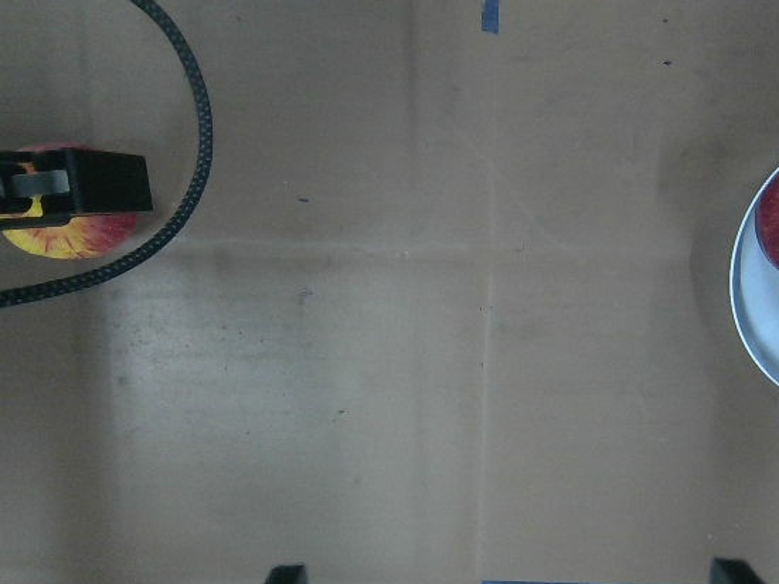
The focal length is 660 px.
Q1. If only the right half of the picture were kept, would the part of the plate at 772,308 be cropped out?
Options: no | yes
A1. no

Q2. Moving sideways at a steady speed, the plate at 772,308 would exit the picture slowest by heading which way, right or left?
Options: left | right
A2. left

